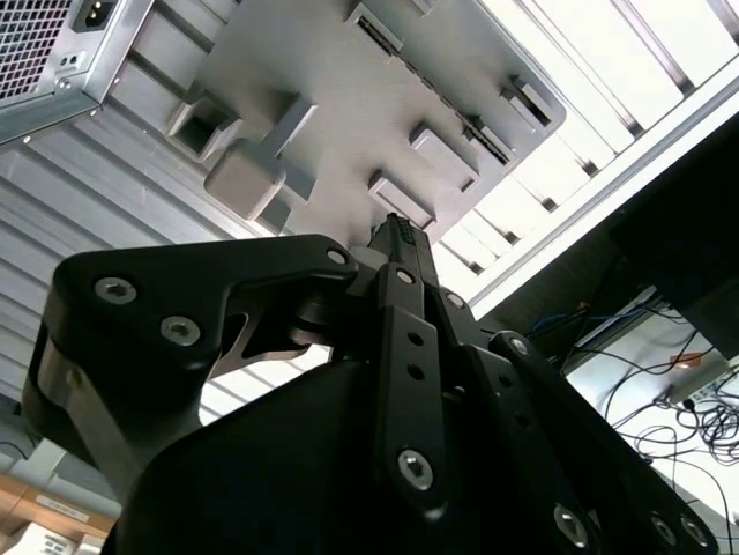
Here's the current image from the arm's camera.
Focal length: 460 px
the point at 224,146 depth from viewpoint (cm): 34.1
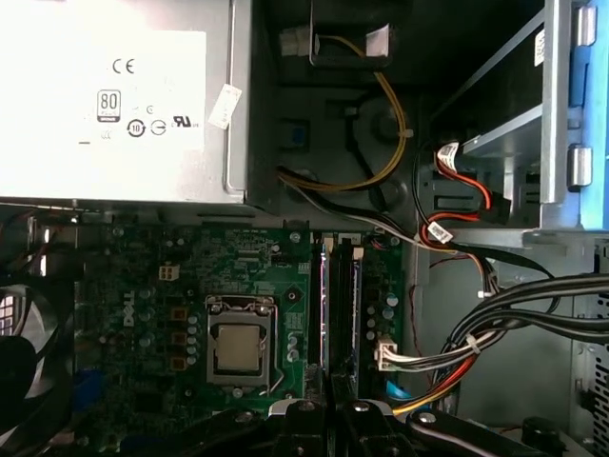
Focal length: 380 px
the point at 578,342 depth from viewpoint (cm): 29.1
